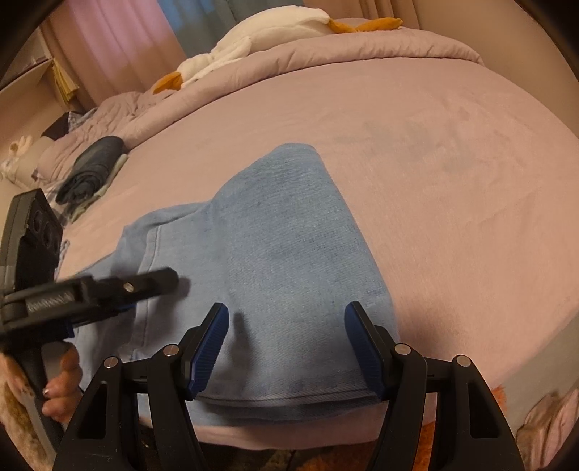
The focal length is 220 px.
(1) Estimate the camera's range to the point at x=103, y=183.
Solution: 43.1 cm
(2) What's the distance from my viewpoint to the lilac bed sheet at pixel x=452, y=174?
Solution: 14.7 cm
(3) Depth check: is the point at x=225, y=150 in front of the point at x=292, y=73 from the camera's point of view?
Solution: yes
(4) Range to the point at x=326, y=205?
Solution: 14.4 cm
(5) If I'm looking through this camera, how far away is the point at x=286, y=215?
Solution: 14.6 cm
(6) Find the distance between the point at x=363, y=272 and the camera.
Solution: 12.4 cm
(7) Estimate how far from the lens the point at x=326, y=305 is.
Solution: 12.2 cm
